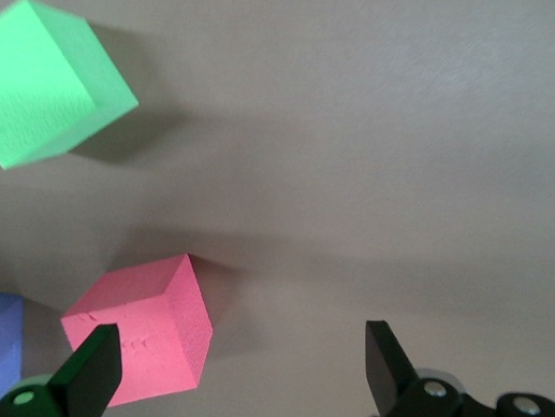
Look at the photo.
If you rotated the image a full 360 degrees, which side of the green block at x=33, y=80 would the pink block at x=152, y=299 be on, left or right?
right
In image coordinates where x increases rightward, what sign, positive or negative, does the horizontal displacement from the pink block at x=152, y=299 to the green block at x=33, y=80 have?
negative
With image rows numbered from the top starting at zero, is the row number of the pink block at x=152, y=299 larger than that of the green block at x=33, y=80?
yes
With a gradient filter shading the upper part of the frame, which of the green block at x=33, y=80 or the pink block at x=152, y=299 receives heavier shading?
the green block
